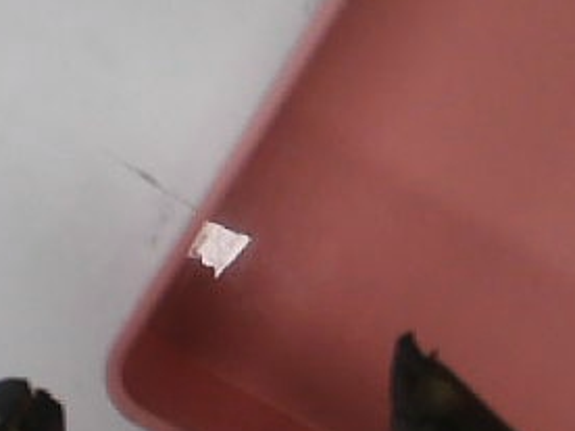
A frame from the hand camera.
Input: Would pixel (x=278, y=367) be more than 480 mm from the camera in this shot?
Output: no
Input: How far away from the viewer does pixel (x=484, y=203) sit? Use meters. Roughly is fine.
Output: 0.36 m
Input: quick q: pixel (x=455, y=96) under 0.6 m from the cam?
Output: yes
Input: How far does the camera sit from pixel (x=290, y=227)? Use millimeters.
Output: 343 mm
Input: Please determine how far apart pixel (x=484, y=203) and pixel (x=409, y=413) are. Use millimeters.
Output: 257 mm
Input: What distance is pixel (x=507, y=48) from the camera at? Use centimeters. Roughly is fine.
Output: 36 cm
